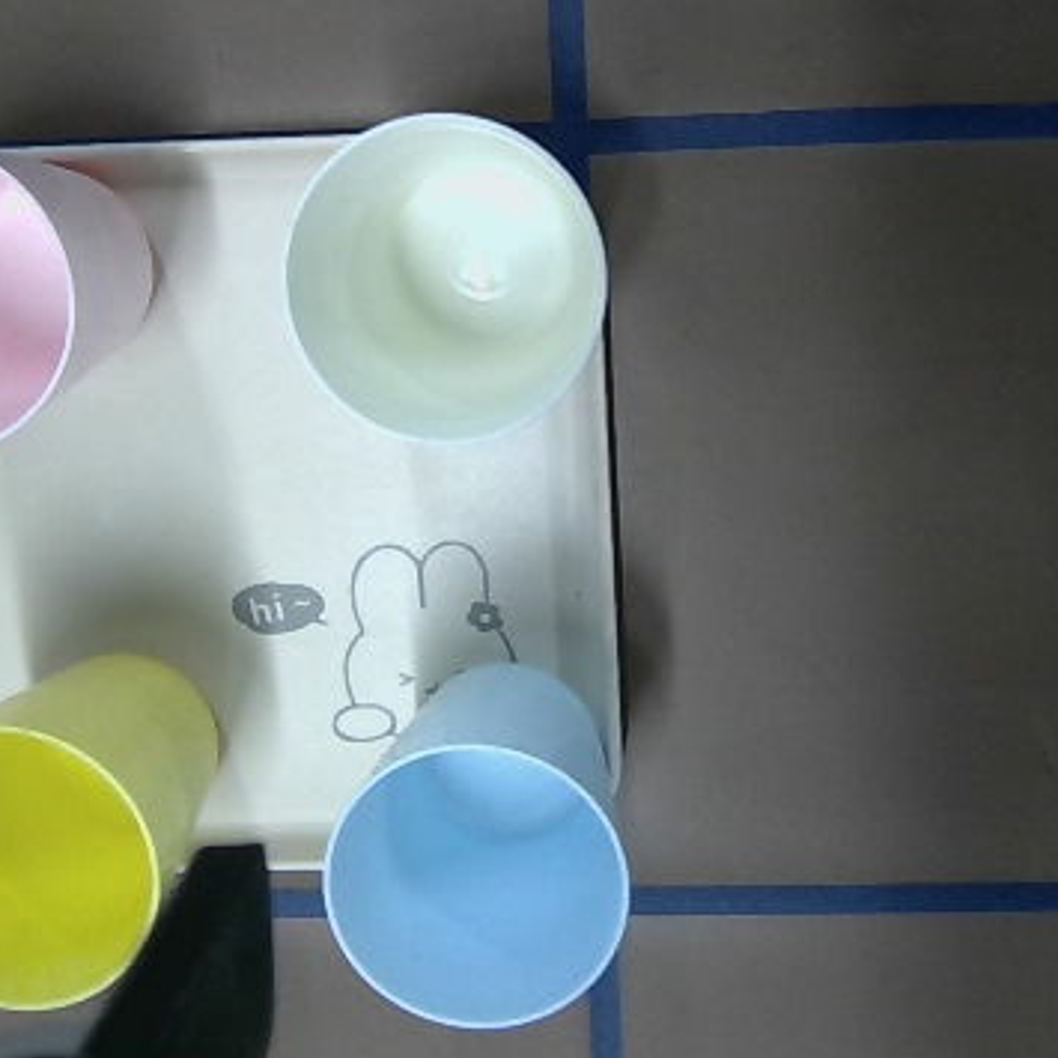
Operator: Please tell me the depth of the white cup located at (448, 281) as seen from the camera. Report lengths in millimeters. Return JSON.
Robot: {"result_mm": 401}
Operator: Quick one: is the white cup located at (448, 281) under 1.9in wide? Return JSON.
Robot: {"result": false}
